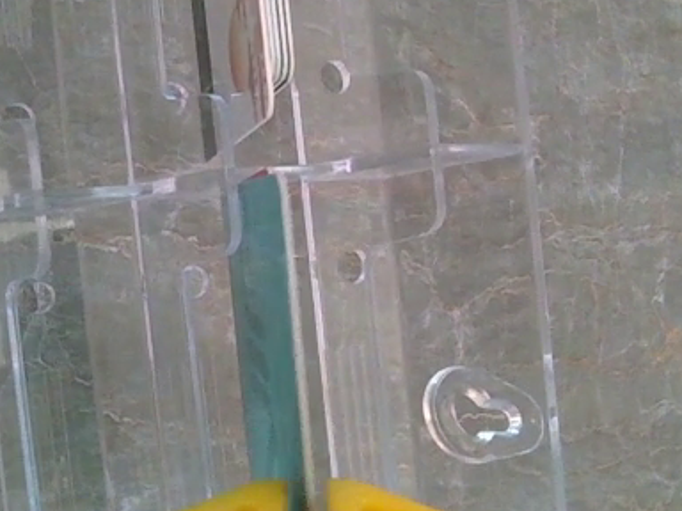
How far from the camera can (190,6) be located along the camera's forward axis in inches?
7.53

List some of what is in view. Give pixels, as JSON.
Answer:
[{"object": "teal-green credit card", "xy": [272, 346]}, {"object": "clear tray", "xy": [444, 98]}]

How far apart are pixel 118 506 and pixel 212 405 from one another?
3.5 cm

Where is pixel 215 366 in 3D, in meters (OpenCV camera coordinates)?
(-0.035, 0.031, 0.191)

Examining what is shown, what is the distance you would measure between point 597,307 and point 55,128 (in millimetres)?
238

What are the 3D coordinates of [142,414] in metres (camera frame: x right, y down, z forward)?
(-0.051, 0.041, 0.178)

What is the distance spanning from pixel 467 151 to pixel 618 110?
0.12m

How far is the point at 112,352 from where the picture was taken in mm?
174

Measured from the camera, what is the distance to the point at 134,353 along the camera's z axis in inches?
6.97

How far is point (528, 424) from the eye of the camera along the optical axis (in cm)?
27.5

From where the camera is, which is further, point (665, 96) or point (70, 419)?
point (665, 96)

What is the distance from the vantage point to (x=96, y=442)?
17.0 cm

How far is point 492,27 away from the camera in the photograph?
0.26 metres

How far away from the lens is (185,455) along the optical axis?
185mm

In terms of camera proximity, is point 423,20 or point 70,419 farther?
point 423,20

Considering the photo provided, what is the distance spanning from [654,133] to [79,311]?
0.960 feet

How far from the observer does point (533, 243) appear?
0.28 metres

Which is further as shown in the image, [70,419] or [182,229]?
[182,229]
